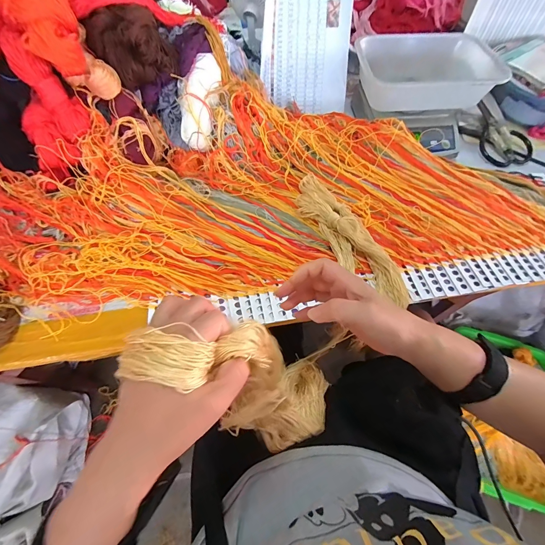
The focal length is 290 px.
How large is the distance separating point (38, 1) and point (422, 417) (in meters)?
0.832

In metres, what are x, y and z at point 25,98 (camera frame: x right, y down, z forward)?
(-0.408, -0.288, 0.479)

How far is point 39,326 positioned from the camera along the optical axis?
460 mm

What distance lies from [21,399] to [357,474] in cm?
80.3

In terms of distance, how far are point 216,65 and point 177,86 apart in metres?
0.080

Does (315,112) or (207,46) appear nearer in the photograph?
(207,46)

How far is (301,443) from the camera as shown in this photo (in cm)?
42.1

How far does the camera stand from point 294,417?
1.411 feet

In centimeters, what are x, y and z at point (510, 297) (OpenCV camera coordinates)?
(79.2, 8.5, 96.7)

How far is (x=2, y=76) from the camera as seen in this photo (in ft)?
1.476

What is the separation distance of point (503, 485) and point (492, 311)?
20.26 inches

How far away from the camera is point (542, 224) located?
0.531 metres

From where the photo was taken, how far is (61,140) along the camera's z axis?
48.1 cm

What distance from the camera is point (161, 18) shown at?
0.517m

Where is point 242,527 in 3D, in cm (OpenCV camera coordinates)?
(-3.6, 30.1, 34.2)

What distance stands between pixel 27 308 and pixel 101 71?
1.298 feet

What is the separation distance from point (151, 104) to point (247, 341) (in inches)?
19.65

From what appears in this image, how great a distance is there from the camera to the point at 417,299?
1.549ft

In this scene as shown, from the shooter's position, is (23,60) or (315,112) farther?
(315,112)

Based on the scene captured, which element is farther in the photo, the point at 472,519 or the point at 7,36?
the point at 7,36

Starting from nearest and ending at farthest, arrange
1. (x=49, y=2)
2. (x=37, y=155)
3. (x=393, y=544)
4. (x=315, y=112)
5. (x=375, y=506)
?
(x=393, y=544) → (x=375, y=506) → (x=49, y=2) → (x=37, y=155) → (x=315, y=112)

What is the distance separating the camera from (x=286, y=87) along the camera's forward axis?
64.9 cm

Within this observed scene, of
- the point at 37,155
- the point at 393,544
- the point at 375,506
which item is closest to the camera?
the point at 393,544
